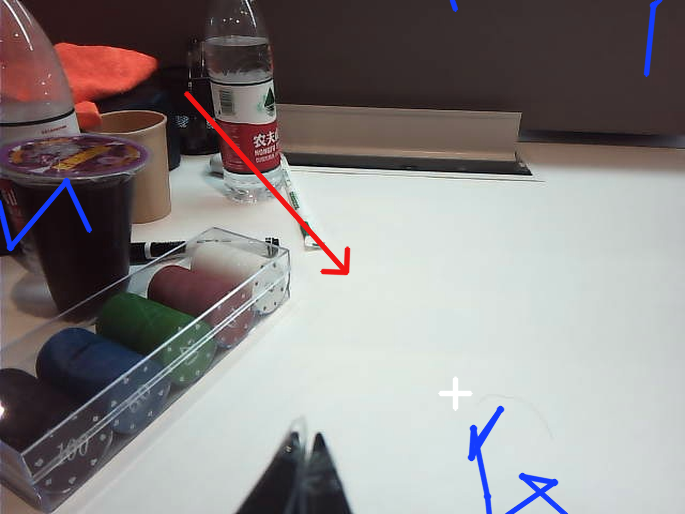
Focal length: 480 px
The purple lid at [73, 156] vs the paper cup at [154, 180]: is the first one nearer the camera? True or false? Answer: true
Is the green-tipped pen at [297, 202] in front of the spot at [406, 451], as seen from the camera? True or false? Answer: false
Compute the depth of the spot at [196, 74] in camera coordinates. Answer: 0.641 meters
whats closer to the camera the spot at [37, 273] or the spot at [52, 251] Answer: the spot at [52, 251]
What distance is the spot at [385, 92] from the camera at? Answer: 0.686 meters
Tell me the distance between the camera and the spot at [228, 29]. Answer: 0.448 meters
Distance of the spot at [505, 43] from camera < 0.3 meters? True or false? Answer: false
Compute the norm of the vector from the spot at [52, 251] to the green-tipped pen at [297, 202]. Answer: 0.247 meters
